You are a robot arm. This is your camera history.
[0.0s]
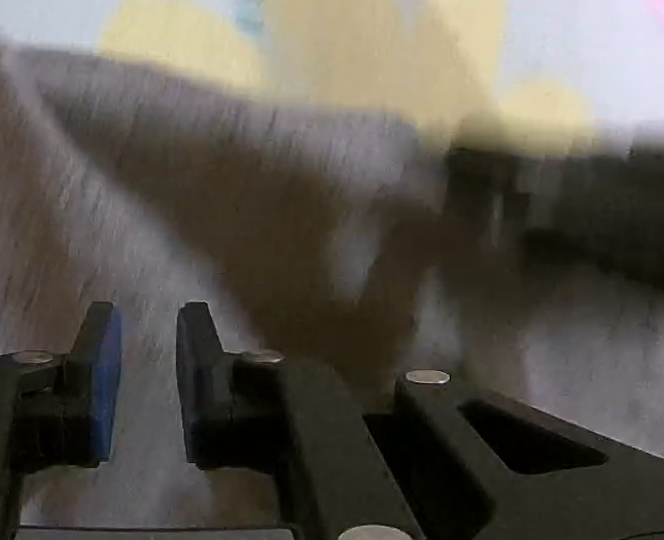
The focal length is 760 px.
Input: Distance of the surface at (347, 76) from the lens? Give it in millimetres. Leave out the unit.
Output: 297
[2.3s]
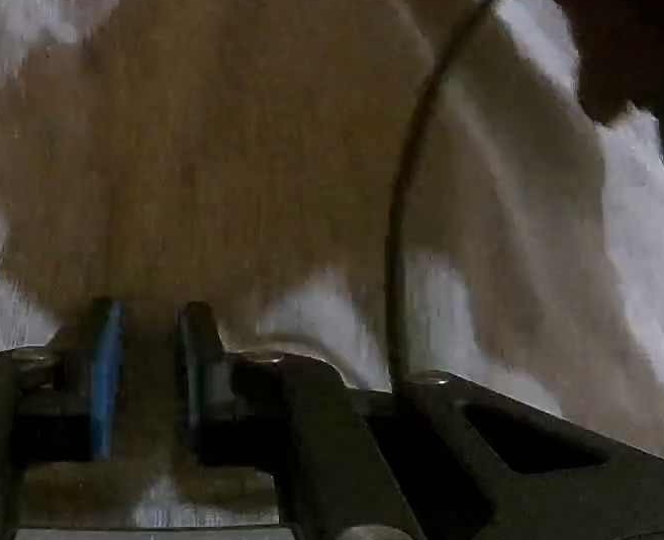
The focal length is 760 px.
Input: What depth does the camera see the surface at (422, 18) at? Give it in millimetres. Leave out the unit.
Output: 210
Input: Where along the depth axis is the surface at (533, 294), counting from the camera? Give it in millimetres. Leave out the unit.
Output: 204
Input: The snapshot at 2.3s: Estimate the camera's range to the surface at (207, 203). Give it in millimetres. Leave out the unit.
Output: 172
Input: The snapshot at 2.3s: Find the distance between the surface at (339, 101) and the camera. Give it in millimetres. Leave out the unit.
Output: 192
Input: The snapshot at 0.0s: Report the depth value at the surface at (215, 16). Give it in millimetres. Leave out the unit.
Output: 282
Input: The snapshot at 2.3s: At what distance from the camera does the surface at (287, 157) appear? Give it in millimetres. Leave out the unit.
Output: 182
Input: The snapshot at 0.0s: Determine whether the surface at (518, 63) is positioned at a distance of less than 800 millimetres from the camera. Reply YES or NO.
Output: YES
